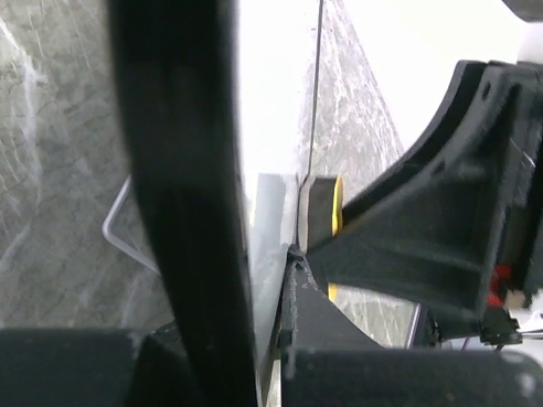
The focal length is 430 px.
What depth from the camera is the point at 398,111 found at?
835mm

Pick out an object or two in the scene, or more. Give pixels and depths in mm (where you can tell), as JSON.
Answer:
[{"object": "whiteboard", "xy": [277, 73]}, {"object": "eraser", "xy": [327, 211], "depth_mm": 193}]

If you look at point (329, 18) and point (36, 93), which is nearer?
point (36, 93)

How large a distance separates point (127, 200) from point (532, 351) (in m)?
1.126

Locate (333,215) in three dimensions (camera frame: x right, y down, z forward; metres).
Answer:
(0.028, 0.005, 0.193)

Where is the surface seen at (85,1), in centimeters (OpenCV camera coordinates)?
(-12.0, -13.1, 28.5)

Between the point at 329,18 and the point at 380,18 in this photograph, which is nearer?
the point at 329,18

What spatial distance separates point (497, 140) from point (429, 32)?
0.691 metres

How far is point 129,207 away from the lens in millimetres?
271

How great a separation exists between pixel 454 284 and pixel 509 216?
38 mm

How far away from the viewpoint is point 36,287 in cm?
21.4

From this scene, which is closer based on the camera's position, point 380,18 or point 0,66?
point 0,66

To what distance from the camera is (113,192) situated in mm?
263

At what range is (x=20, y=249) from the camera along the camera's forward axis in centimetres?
21.2

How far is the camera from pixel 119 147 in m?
0.278

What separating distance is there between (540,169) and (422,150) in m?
0.057

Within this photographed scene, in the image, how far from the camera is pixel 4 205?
0.212 metres

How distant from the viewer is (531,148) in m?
0.148
